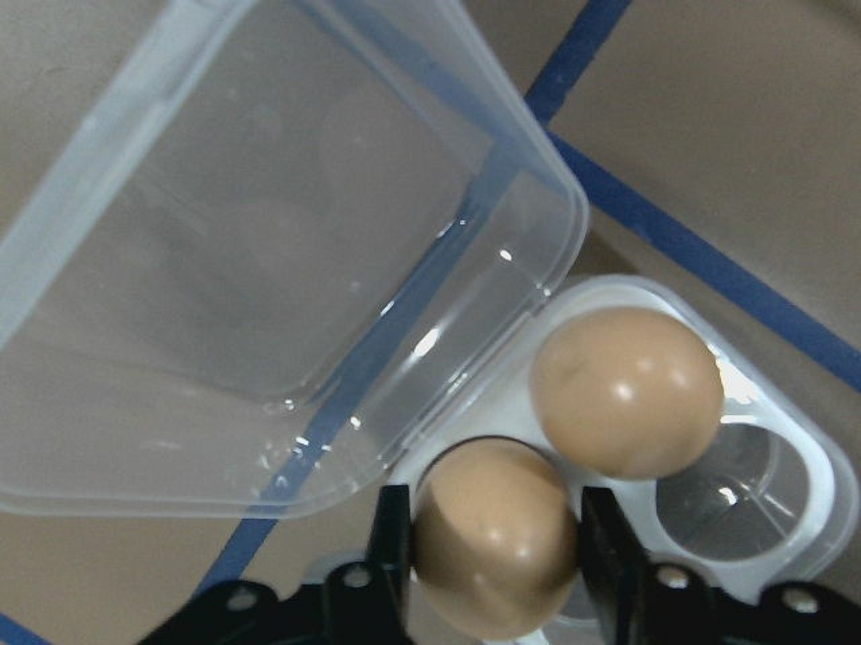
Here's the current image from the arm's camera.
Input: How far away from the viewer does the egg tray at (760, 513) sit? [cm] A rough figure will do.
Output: 18 centimeters
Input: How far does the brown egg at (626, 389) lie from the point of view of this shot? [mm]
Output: 138 millimeters
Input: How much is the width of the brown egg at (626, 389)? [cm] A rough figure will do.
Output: 4 centimeters
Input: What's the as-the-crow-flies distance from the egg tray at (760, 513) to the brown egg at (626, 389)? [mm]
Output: 82 millimeters
